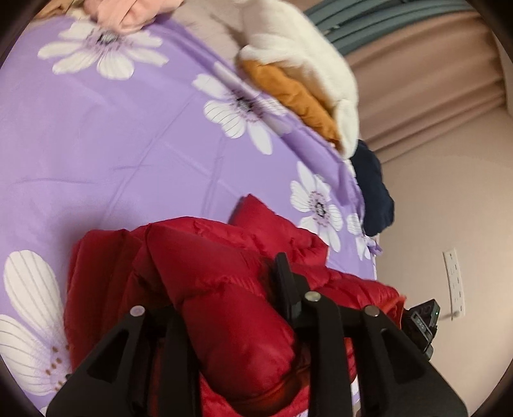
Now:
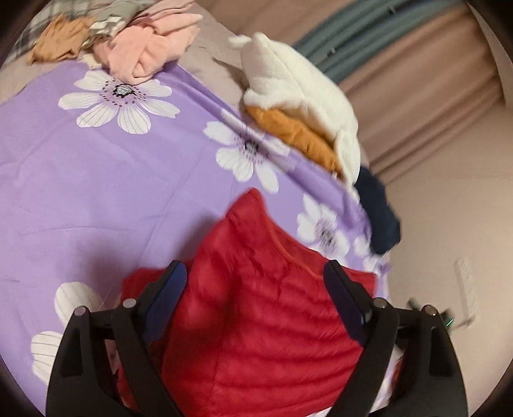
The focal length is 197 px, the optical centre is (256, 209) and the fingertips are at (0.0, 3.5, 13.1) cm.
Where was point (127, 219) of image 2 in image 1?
[92, 170]
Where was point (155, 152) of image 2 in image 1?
[135, 97]
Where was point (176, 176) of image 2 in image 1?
[156, 124]
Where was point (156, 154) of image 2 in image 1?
[135, 99]
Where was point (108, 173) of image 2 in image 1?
[77, 117]
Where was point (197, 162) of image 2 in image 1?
[182, 111]
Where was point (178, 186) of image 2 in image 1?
[157, 135]
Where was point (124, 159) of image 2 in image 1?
[97, 104]
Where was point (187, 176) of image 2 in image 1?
[168, 124]
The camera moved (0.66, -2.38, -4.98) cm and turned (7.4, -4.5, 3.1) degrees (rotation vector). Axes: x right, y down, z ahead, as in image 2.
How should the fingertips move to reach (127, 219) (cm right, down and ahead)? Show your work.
Match in image 1: (92, 170)
Lens distortion: too large to triangulate
Depth by eye ≈ 20.9 cm
Right of the camera ≈ -16.3 cm
Down from the camera ≈ 1.3 cm
From the fingertips = (right, down, depth) - fingertips = (-16.3, 1.3, 20.9) - (0.0, 3.5, 13.1) = (-16.3, -2.2, 7.8) cm
Between the fingers? no
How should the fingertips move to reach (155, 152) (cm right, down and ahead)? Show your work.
Match in image 1: (135, 97)
Lens distortion: too large to triangulate
Depth by eye ≈ 28.0 cm
Right of the camera ≈ -16.5 cm
Down from the camera ≈ -9.3 cm
From the fingertips = (right, down, depth) - fingertips = (-16.5, -9.3, 28.0) - (0.0, 3.5, 13.1) = (-16.5, -12.8, 14.9) cm
Between the fingers? no
